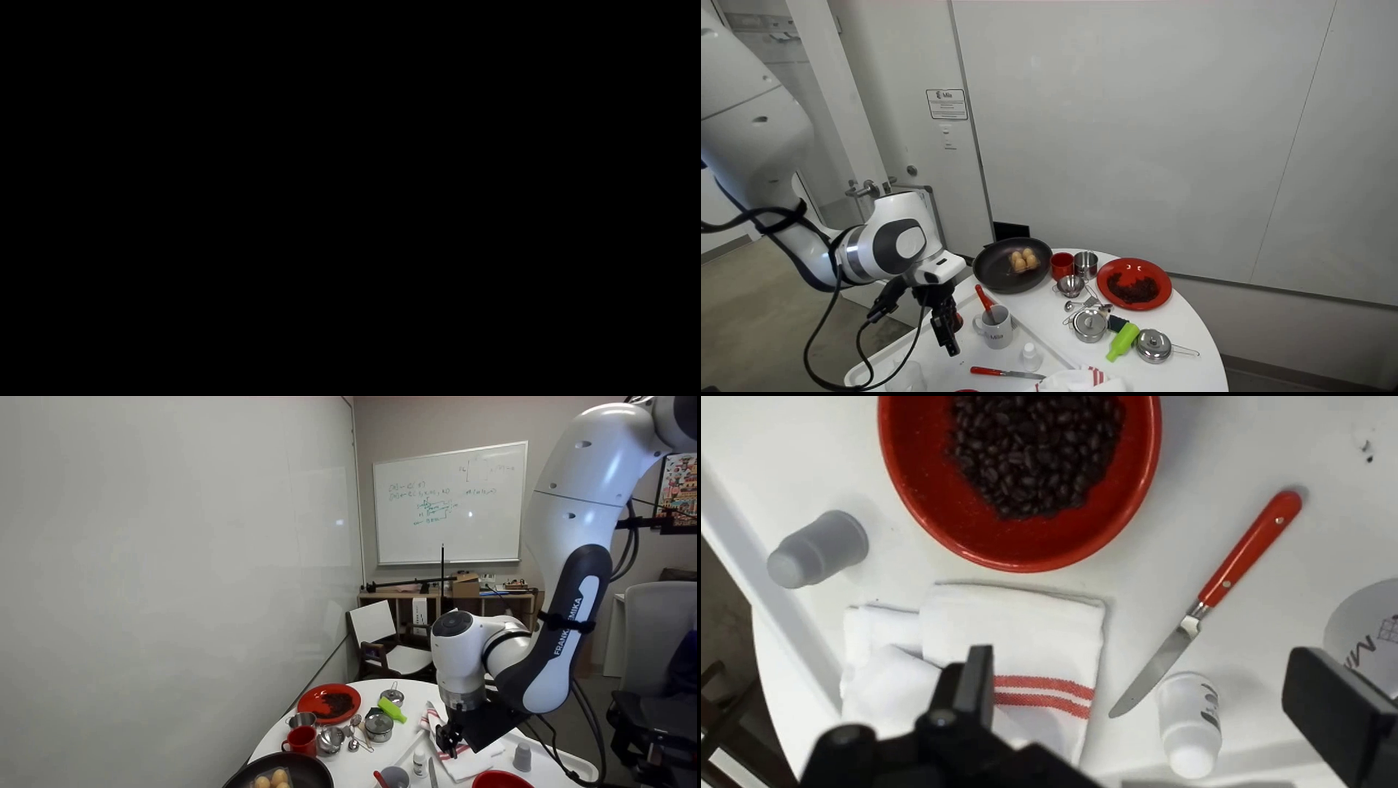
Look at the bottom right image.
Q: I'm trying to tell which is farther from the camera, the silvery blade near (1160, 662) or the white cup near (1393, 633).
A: The silvery blade is deeper.
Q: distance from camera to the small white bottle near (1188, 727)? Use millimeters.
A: That's 364mm.
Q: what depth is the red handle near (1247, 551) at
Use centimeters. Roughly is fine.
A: I'd say 34cm.
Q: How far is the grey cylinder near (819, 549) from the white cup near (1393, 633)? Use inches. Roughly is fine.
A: My estimate is 14in.
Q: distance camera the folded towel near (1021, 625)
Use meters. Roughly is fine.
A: I'd estimate 0.41m.
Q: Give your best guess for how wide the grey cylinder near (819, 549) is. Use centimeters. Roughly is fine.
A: 4cm wide.
